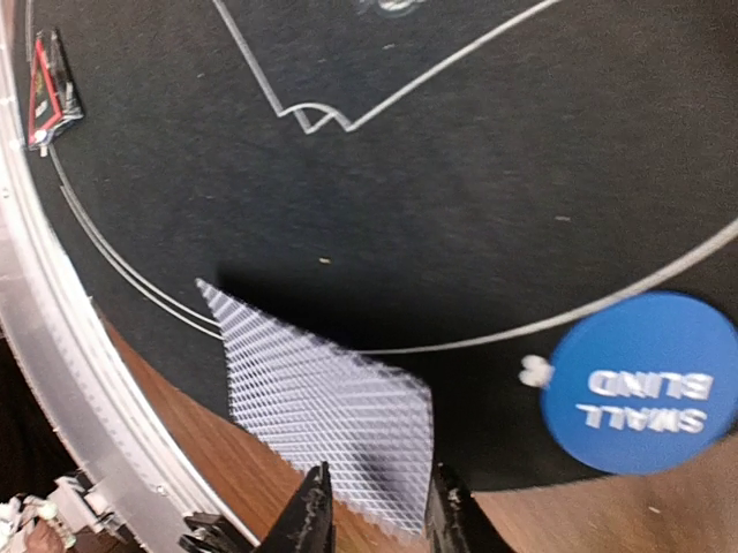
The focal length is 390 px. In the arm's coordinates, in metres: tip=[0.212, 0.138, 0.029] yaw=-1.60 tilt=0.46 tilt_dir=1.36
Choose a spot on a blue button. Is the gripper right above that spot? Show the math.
Blue button: pixel (641, 392)
Going straight down, the gripper lands at: (387, 472)
Gap right in the picture: about 0.057 m
Gap up in the picture: about 0.034 m
Picture right, in the arm's axes = (cos(yaw), sin(yaw)) = (cos(-1.60), sin(-1.60)) = (-0.029, -1.000)
Picture up, in the arm's axes = (-sin(yaw), cos(yaw)) = (1.000, -0.029)
Move = gap right * picture right + gap up * picture up = 0.057 * (-0.029, -1.000) + 0.034 * (1.000, -0.029) = (0.032, -0.058) m
New position = tip + move = (0.212, 0.138) + (0.032, -0.058) = (0.244, 0.080) m
Length of the move = sqrt(0.032^2 + (-0.058)^2) = 0.066 m
Lined up (within 0.02 m)? 0.066 >= 0.02, so no
